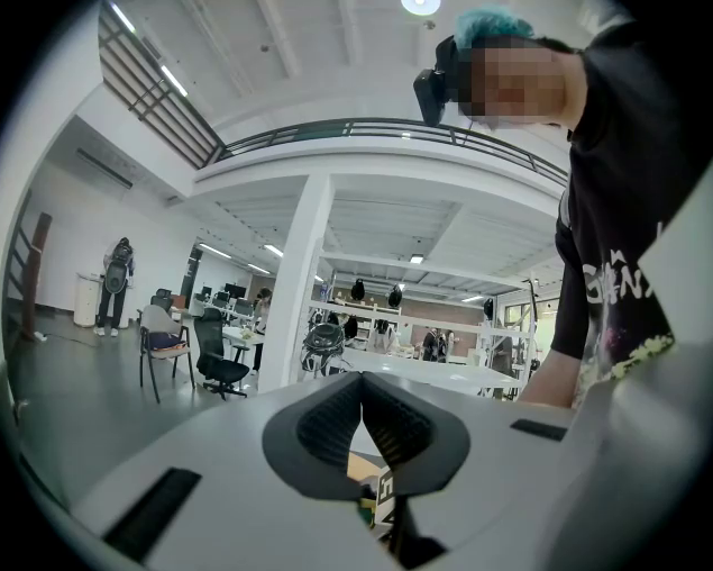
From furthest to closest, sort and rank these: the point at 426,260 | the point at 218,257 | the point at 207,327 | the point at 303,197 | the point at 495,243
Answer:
the point at 218,257 > the point at 426,260 > the point at 495,243 > the point at 207,327 > the point at 303,197

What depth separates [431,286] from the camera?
1.89m

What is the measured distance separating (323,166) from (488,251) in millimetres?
3012

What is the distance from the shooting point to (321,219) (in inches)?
58.60

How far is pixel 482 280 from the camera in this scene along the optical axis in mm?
1275

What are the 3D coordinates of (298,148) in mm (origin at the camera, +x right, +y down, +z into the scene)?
(-636, -1485, 1510)

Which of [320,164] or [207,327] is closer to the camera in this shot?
[320,164]

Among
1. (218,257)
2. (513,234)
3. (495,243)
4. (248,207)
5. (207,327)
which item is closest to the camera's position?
(207,327)

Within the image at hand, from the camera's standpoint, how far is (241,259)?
4.73 metres

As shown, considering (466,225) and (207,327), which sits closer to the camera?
(207,327)

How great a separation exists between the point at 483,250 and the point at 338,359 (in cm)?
305.1

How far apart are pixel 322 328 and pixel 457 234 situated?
2452 millimetres

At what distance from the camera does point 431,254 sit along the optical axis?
9.652 ft

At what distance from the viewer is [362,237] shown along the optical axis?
3.21 meters

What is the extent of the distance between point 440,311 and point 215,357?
19.166 feet

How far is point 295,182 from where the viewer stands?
1.64 meters

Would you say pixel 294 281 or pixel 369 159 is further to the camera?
pixel 369 159

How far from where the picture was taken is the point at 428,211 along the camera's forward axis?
6.827 ft

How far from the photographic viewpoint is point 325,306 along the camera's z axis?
1.32 m

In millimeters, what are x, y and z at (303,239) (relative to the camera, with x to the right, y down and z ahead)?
(-438, -379, 1354)

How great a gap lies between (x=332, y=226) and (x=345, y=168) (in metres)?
1.54

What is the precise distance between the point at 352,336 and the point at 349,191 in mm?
1787

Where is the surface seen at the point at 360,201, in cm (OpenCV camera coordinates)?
(5.9, -114.3, 217.9)
